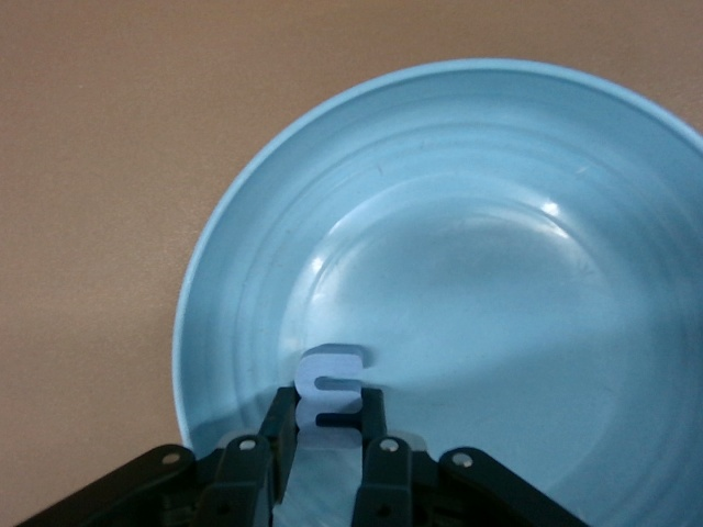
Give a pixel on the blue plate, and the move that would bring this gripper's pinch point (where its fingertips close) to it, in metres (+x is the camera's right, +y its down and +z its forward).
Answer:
(494,164), offset (0.061, -0.100, -0.012)

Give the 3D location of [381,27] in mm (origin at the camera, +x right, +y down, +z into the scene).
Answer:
(10, -91, 161)

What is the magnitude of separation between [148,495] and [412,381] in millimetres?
94

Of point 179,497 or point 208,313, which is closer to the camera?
point 179,497

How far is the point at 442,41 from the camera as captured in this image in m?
0.159

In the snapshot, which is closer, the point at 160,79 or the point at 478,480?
the point at 478,480

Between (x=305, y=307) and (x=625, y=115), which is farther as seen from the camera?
(x=305, y=307)

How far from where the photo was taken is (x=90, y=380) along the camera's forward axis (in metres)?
0.177

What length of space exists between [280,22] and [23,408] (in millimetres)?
193

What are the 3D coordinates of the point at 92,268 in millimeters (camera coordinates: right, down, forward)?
(-109, 0, 175)

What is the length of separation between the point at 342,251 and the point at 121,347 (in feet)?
0.332

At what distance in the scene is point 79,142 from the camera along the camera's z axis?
0.568ft

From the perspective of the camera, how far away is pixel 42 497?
0.596ft

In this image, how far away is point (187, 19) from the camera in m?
0.167

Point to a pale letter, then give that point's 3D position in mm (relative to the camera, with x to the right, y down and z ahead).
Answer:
[328, 387], at (-9, 42, 149)

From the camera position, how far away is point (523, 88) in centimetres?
13.5

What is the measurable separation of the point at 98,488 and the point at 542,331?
144 millimetres

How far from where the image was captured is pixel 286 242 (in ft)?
0.517

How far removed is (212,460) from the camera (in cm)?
11.9
